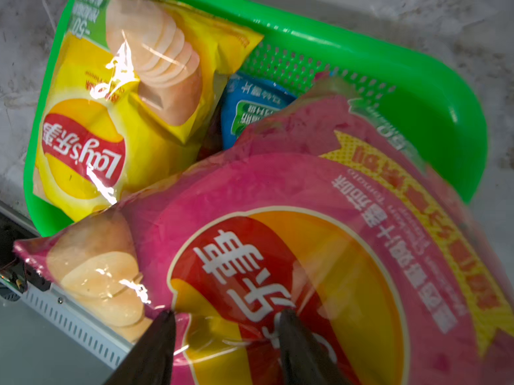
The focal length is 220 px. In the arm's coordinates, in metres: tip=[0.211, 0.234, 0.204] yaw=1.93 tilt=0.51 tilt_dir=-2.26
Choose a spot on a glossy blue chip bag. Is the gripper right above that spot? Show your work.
Glossy blue chip bag: pixel (255, 97)
Going straight down, the gripper lands at: (229, 321)
Error right in the image ≈ -0.006 m (measured parallel to the ground, though from here the point appears right of the landing spot)
Error up in the image ≈ 0.129 m
Image right, in the arm's axes = (cos(yaw), sin(yaw)) = (cos(1.93), sin(1.93)) = (-0.352, 0.936)
Image up, in the arm's axes = (-sin(yaw), cos(yaw)) = (-0.936, -0.352)
Move = error right × image right + error up × image up = -0.006 × (-0.352, 0.936) + 0.129 × (-0.936, -0.352) = (-0.119, -0.051) m
New position = tip + move = (0.211, 0.234) + (-0.119, -0.051) = (0.092, 0.183) m
Length of the move = √((-0.119)² + (-0.051)²) = 0.129 m
Lined up (within 0.02 m)? 0.129 ≥ 0.02, so no
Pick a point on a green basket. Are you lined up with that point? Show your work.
Green basket: pixel (421, 96)
Going straight down, the gripper lands at: (229, 321)
Error right in the image ≈ 0.115 m
Error up in the image ≈ 0.117 m
Image right, in the arm's axes = (cos(yaw), sin(yaw)) = (cos(1.93), sin(1.93)) = (-0.352, 0.936)
Image up, in the arm's axes = (-sin(yaw), cos(yaw)) = (-0.936, -0.352)
Move = error right × image right + error up × image up = 0.115 × (-0.352, 0.936) + 0.117 × (-0.936, -0.352) = (-0.150, 0.066) m
New position = tip + move = (0.211, 0.234) + (-0.150, 0.066) = (0.061, 0.300) m
Length of the move = √((-0.150)² + 0.066²) = 0.164 m
Lined up (within 0.02 m)? 0.164 ≥ 0.02, so no
